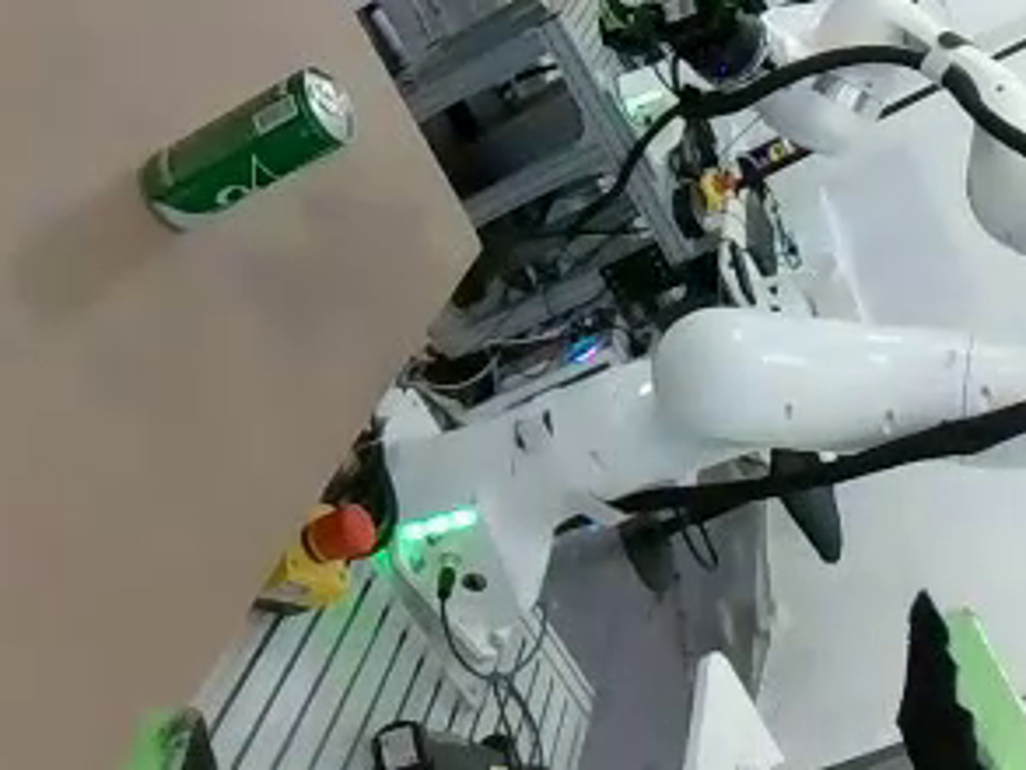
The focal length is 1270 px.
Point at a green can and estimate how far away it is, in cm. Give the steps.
Location: (292, 124)
Opposite edges: (152, 200), (346, 95)
Span in the image = √((346 − 152)² + (200 − 95)²) = 221 px
Physical span ≈ 13.9 cm
Distance from the camera = focal length × physical span / span in the image = 1270 × 13.9 / 221 = 79.9 cm
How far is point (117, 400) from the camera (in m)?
0.675
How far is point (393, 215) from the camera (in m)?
1.106
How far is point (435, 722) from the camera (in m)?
1.084
